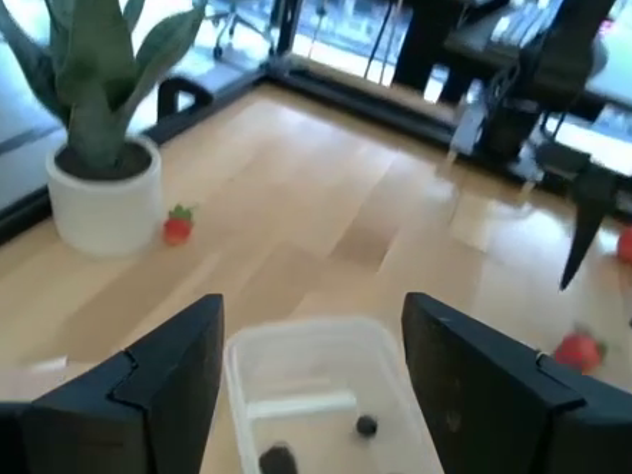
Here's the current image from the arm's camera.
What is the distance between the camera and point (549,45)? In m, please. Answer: I'd say 0.57 metres.
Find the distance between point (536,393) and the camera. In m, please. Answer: Somewhere near 0.07 metres.
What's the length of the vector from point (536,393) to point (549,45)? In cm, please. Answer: Straight line: 61 centimetres.
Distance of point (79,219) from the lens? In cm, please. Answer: It's about 37 centimetres away.
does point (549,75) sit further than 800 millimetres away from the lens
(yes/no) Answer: No
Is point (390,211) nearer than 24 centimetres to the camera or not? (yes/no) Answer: No
